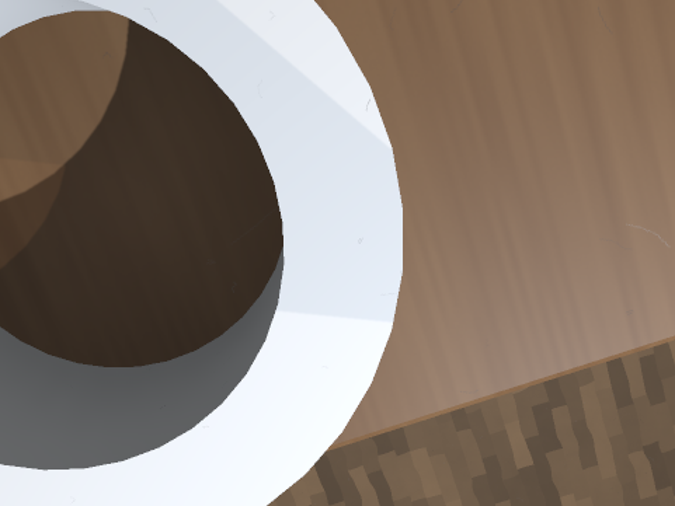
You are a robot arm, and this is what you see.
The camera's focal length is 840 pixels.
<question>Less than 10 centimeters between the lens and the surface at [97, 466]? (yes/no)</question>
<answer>no</answer>
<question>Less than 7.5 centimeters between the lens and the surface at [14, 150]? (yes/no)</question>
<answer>no</answer>
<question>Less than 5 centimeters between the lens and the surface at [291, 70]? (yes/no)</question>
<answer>no</answer>
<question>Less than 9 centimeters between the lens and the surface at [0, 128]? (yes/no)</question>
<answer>no</answer>
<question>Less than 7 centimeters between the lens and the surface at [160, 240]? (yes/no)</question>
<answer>no</answer>
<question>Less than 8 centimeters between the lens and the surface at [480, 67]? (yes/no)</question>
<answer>no</answer>
